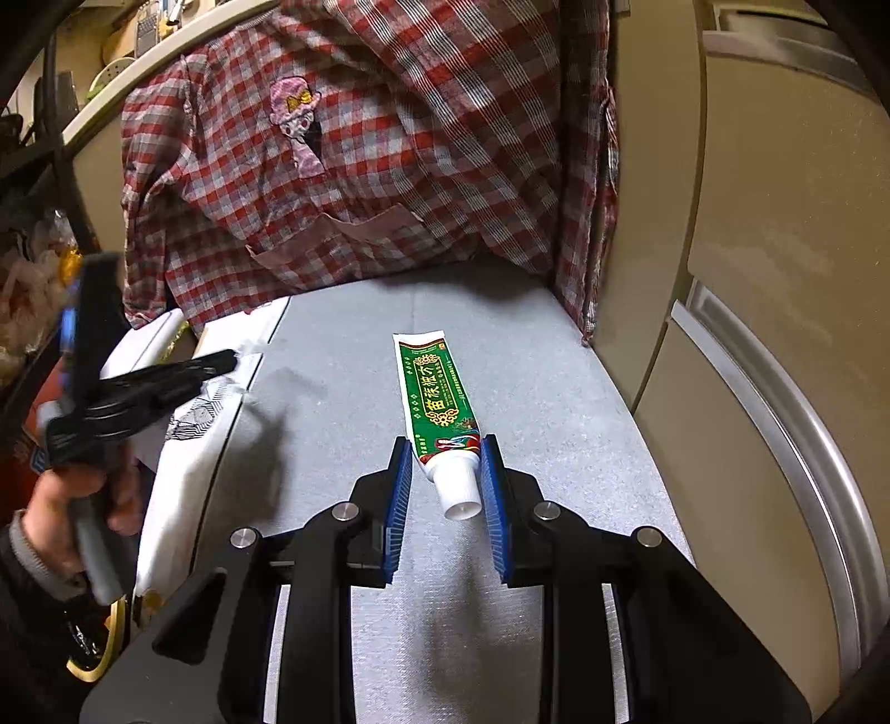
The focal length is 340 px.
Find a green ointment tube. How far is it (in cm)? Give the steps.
Location: (440, 421)
Opposite edges: (407, 430), (475, 420)
Size in the image = √((475 - 407)² + (430 - 420)²) = 69 px
True size ≈ 2.8 cm
Distance = focal length · true size / size in the image = 340 · 2.8 / 69 = 13.8 cm
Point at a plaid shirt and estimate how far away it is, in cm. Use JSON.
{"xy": [332, 142], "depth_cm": 32.1}
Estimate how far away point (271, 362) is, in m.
0.380
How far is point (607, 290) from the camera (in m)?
0.277
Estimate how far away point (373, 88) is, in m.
0.271
